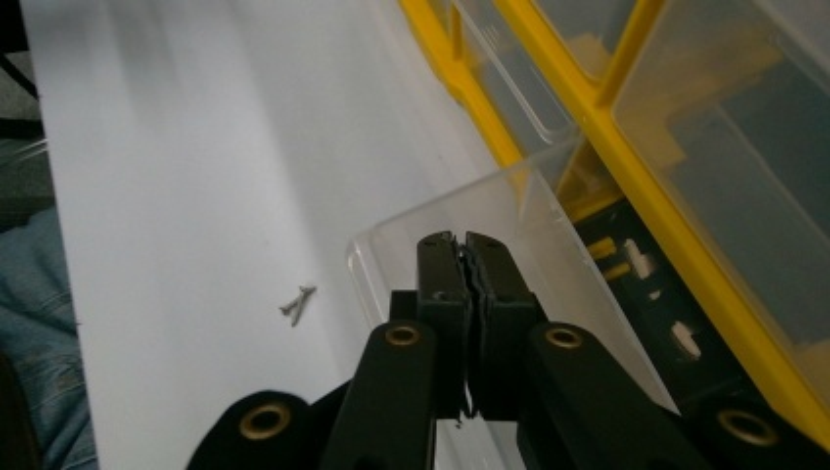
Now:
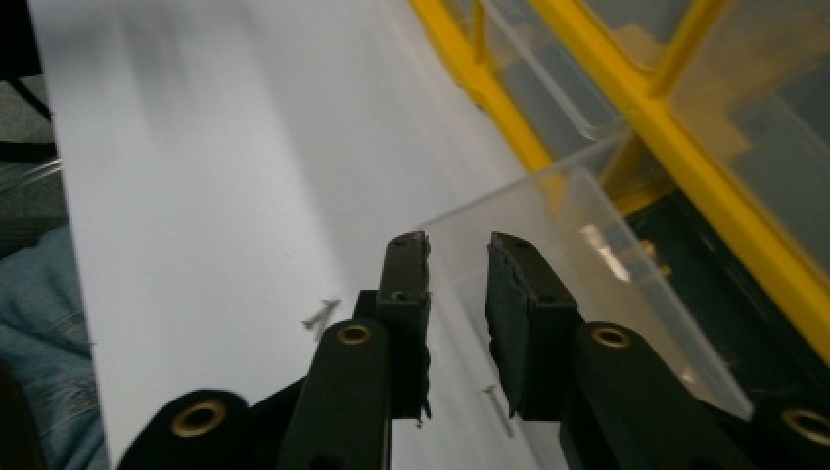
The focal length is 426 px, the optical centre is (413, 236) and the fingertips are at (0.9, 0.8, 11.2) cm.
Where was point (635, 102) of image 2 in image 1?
[584, 110]
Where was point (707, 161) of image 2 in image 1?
[645, 171]
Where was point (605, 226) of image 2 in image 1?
[558, 227]
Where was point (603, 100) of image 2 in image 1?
[559, 106]
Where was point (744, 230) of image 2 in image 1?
[674, 238]
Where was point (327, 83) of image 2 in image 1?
[313, 74]
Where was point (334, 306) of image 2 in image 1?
[311, 293]
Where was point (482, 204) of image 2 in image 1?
[455, 197]
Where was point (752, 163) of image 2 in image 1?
[687, 175]
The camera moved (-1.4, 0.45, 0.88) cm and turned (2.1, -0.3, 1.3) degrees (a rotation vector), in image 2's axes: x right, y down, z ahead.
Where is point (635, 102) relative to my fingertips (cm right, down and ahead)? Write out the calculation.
In image 1: (584, 110)
Lens distortion: small
With the camera's turn undone = (584, 110) rotated by (-2.1, 0.3, -1.3) degrees = (582, 123)
Parallax in x = 582 - 635 = -53 px
Pixels from centre = 582 - 413 = 169 px
Depth = (focal length × move right - pixels from centre × move ahead) / parallax = (426 × (-1.4) - 169 × 0.88) / (-53) = (-596.4 - 148.72) / (-53) = -745.12 / (-53) = 14.1 cm
Right of the camera = (x - centre x) × depth / focal length = (635 - 413) × 14.1 / 426 = 7.3 cm
Down from the camera = (y - centre y) × depth / focal length = (102 - 236) × 14.1 / 426 = -4.4 cm
Offset = (right, down, depth) - fingertips = (7.3, -4.4, 14.1) - (0.9, 0.8, 11.2) = (6.4, -5.2, 2.9) cm
Between the fingers? no
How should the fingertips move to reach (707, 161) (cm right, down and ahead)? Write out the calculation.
In image 1: (645, 171)
Lens distortion: small
With the camera's turn undone = (645, 171) rotated by (-2.1, 0.3, -1.3) degrees = (645, 181)
Parallax in x = 645 - 707 = -62 px
Pixels from centre = 645 - 413 = 232 px
Depth = (focal length × move right - pixels from centre × move ahead) / parallax = (426 × (-1.4) - 232 × 0.88) / (-62) = (-596.4 - 204.16) / (-62) = -800.56 / (-62) = 12.9 cm
Right of the camera = (x - centre x) × depth / focal length = (707 - 413) × 12.9 / 426 = 8.9 cm
Down from the camera = (y - centre y) × depth / focal length = (161 - 236) × 12.9 / 426 = -2.3 cm
Offset = (right, down, depth) - fingertips = (8.9, -2.3, 12.9) - (0.9, 0.8, 11.2) = (8.0, -3.1, 1.7) cm
Between the fingers? no
